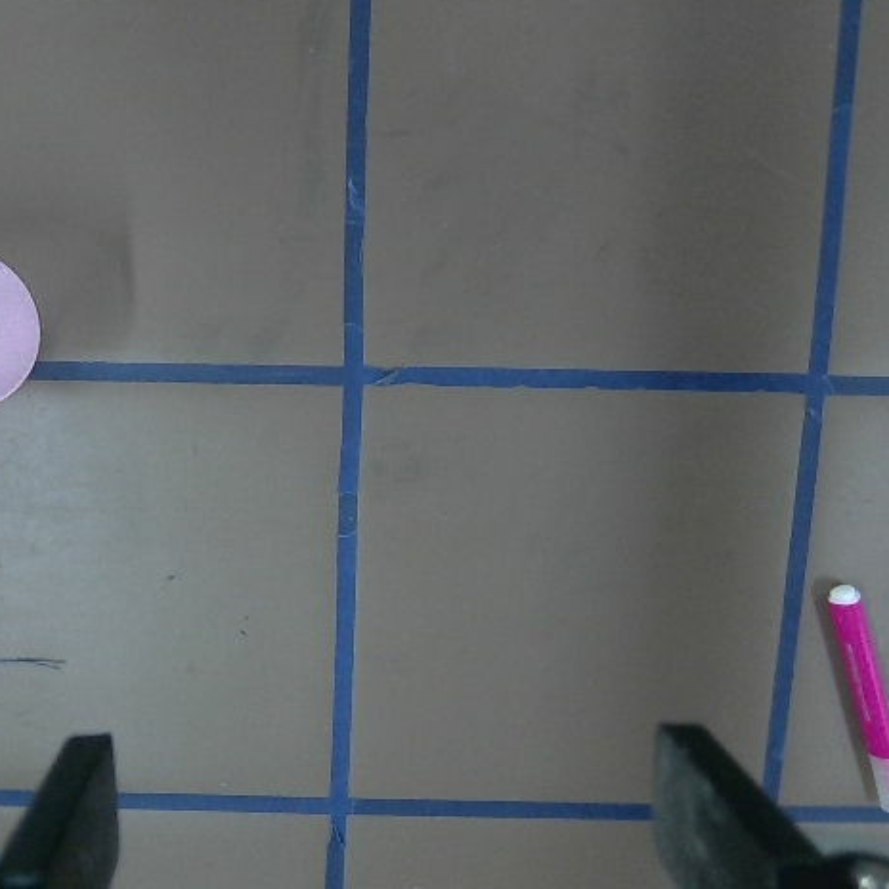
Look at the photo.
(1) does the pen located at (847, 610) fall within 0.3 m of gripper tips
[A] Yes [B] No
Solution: B
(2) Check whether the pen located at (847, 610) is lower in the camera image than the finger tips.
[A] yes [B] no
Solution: B
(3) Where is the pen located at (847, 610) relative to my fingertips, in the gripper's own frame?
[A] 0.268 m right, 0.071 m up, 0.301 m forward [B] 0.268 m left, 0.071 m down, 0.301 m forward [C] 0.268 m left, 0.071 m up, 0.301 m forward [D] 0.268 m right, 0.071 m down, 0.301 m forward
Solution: D
